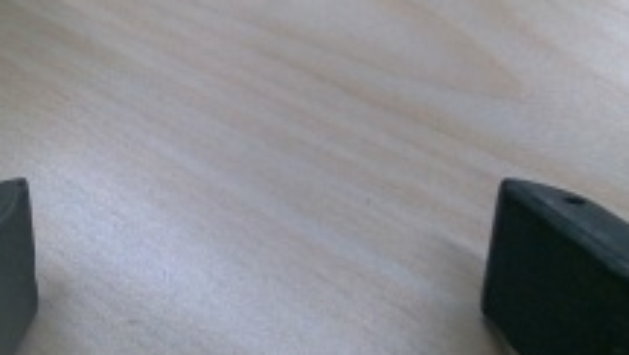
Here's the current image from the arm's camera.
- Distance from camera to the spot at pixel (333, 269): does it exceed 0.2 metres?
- No
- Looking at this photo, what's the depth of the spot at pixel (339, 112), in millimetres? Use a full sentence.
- Measured from the camera, the spot at pixel (339, 112) is 126 millimetres away.
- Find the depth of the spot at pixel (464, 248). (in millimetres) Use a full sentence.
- Seen from the camera, the spot at pixel (464, 248) lies at a depth of 115 millimetres.
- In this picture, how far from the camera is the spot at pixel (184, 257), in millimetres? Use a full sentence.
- The spot at pixel (184, 257) lies at roughly 107 millimetres from the camera.
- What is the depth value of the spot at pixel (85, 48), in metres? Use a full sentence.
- The distance between the lens and the spot at pixel (85, 48) is 0.126 metres.
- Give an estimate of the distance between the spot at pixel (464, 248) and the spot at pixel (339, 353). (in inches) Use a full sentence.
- The real-world distance between the spot at pixel (464, 248) and the spot at pixel (339, 353) is approximately 1.2 inches.
